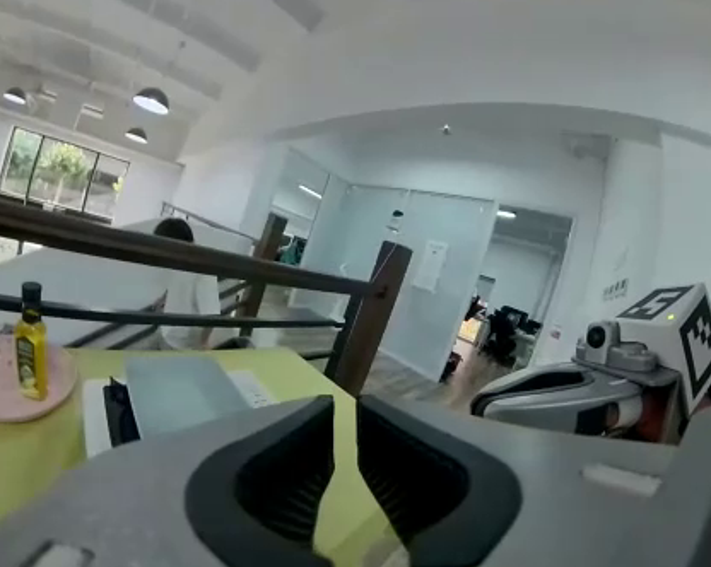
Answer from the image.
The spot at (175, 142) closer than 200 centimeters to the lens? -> No.
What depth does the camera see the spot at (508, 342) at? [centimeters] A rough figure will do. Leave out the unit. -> 545
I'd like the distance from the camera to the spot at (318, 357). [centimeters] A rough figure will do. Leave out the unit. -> 122
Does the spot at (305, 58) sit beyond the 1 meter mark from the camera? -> Yes.
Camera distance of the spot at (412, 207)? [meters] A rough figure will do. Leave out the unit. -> 3.60
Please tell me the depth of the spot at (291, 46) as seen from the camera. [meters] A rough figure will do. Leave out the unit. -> 2.63
